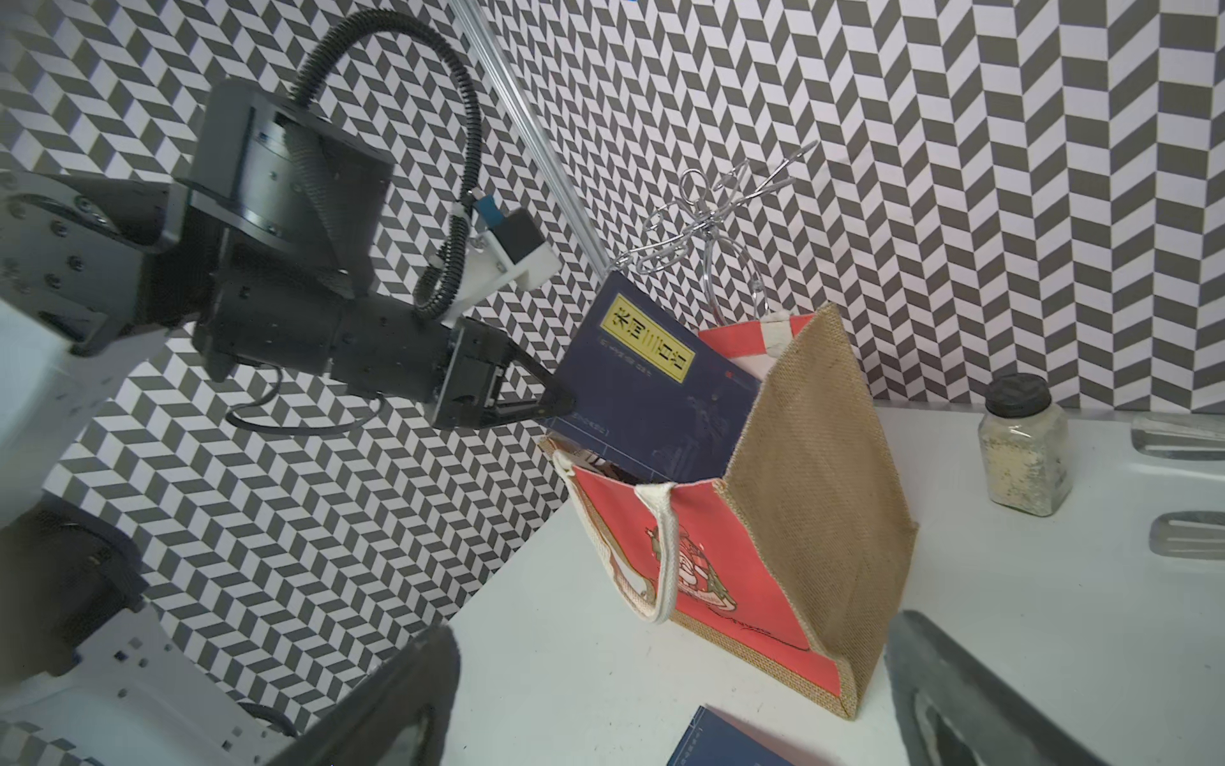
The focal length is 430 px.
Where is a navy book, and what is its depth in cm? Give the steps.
Location: (665, 397)
Edge pixels: (615, 464), (689, 330)
Span in pixels = sqrt((689 - 615)^2 + (464 - 330)^2) = 153 px
Real span: about 12.8 cm
Depth = focal length * real span / span in pixels = 430 * 12.8 / 153 = 36.0 cm
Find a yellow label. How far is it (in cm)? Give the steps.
Location: (627, 323)
Edge pixels: (609, 310), (688, 367)
Span in pixels = sqrt((688 - 609)^2 + (367 - 310)^2) = 97 px
Real span: about 8.7 cm
Depth = focal length * real span / span in pixels = 430 * 8.7 / 97 = 38.6 cm
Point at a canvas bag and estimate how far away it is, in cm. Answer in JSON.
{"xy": [767, 554], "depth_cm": 26.3}
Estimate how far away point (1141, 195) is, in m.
0.341
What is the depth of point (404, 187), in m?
0.669
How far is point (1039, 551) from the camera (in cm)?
35.7
